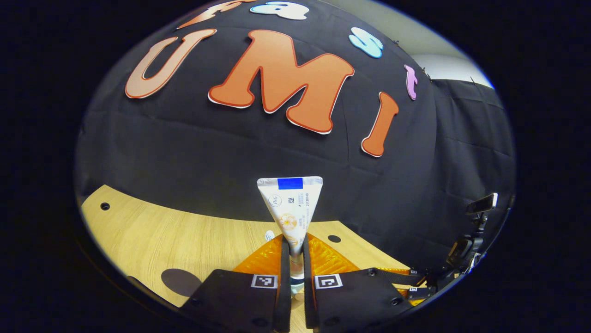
Input: Assess if the toothpaste tube seen at <290, 208> is at a larger distance from the camera than the surface at <273, 160>. Write 1 for yes and 0 for no.
Output: 0
Input: Estimate the camera's range to the surface at <387, 103>. Answer in centimetres.
Output: 45.5 cm
Input: Can you estimate how far the toothpaste tube seen at <290, 208> is from the surface at <308, 83>? Answer in centimetres.
Output: 39.4 cm
Input: depth of the surface at <344, 126>
Answer in centimetres.
Output: 43.7 cm
